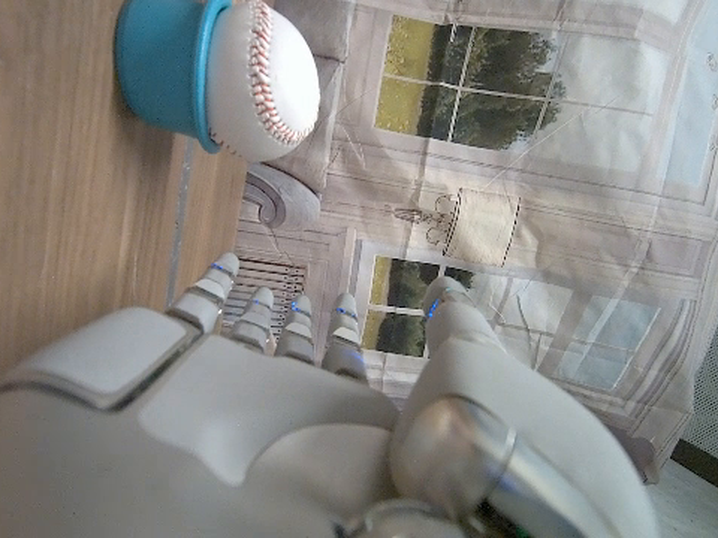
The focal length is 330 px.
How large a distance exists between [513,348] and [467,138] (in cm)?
37.9

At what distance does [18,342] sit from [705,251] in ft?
2.924

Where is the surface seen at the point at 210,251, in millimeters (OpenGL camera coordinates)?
(-179, 19, -379)

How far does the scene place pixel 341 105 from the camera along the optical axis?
54.1 centimetres

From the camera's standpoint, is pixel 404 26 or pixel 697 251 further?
pixel 697 251

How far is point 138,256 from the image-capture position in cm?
20.4

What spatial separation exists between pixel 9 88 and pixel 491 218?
61.2 centimetres

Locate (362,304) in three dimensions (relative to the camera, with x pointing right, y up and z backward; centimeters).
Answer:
(0.3, -5.9, -60.5)

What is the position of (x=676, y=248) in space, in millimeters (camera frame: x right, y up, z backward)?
(525, 30, -629)

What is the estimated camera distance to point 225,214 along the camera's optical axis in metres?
0.412

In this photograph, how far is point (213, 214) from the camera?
0.362 m

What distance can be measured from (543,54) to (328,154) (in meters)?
0.345

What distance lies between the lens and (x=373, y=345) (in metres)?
0.625

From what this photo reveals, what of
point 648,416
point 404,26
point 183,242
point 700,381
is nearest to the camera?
point 183,242

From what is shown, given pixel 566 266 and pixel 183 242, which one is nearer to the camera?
pixel 183 242

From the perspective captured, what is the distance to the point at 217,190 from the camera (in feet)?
1.191

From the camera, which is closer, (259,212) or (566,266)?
(259,212)

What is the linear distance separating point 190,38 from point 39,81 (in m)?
0.066

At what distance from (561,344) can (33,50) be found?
78.3cm

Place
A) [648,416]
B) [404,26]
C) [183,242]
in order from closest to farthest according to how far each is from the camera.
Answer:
[183,242]
[404,26]
[648,416]

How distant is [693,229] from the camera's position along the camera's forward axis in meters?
0.630

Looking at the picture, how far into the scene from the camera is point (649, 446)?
0.742 meters

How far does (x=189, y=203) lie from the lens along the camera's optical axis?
0.282m
